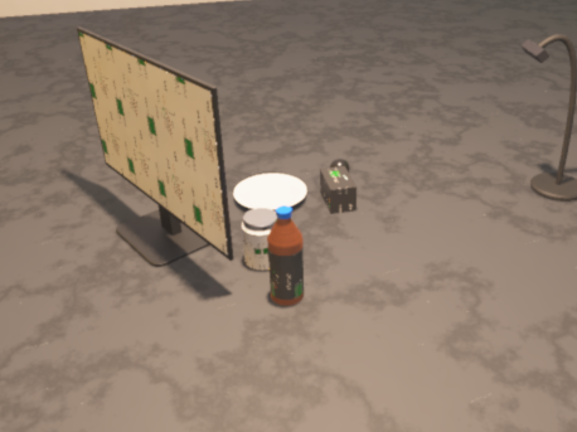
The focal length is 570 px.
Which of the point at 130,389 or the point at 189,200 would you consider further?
the point at 189,200

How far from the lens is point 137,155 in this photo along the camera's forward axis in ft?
4.451

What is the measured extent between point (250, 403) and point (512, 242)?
2.425 ft

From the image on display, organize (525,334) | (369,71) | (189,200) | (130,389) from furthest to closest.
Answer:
(369,71) → (189,200) → (525,334) → (130,389)

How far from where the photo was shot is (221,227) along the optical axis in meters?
1.147

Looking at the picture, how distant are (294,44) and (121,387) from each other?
2.191 metres

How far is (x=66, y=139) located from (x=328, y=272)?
3.689 ft

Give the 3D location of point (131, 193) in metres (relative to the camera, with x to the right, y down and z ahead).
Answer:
(-0.432, -0.063, 1.601)

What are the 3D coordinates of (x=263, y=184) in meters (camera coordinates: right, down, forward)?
(-0.068, -0.088, 1.601)

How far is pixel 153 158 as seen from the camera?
50.83 inches

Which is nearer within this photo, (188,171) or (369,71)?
(188,171)

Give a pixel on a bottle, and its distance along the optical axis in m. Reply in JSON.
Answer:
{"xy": [285, 260], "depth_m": 1.119}

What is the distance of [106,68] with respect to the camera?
4.317 feet

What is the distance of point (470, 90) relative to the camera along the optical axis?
2227 millimetres

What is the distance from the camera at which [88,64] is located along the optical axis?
1.394 meters

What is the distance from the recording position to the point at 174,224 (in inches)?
54.49

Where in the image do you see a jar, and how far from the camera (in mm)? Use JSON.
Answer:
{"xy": [257, 237], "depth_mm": 1229}

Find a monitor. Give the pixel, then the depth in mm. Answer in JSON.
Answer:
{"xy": [160, 149], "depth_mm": 1241}

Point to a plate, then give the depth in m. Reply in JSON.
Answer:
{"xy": [270, 190], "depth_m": 1.579}

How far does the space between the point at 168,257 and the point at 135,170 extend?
242mm

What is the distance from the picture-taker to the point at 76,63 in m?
2.660
